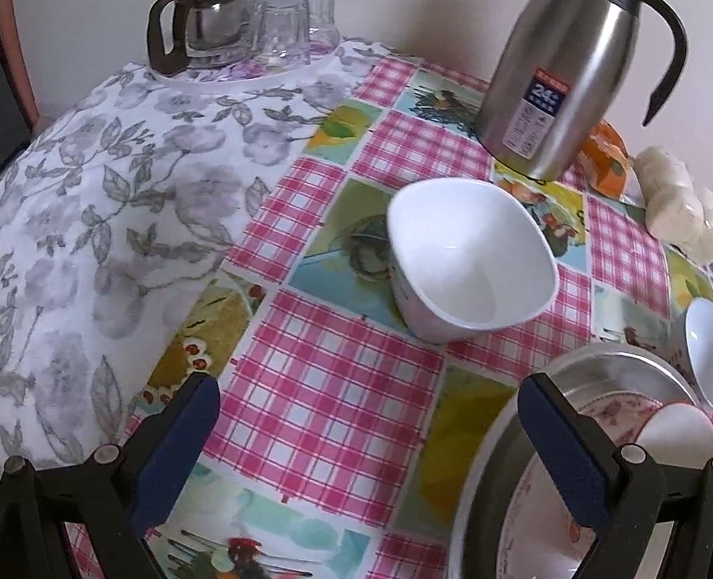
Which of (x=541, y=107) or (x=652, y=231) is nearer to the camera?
(x=541, y=107)

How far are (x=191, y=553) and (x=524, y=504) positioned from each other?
0.19m

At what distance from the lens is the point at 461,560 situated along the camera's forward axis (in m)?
0.13

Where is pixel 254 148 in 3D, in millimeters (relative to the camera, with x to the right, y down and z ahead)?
(-96, -130, 317)

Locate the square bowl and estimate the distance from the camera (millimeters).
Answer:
[468,259], 285 millimeters

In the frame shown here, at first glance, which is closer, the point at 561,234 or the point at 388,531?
the point at 388,531

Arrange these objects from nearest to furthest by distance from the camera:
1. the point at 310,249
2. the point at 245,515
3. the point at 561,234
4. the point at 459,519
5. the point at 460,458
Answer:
1. the point at 459,519
2. the point at 245,515
3. the point at 460,458
4. the point at 310,249
5. the point at 561,234

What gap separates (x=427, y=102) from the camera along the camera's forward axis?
39.4 cm

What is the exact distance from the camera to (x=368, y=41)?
461 mm

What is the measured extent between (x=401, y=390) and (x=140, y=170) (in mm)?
292

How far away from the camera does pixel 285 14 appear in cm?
32.2

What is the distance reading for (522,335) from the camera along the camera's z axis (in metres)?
0.26

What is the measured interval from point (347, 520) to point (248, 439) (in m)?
0.07

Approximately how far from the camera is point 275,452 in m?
0.20

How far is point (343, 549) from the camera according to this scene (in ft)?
0.58

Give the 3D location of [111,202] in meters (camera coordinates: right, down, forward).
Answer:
(-0.216, -0.073, 0.267)

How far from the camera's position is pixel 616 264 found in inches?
12.12
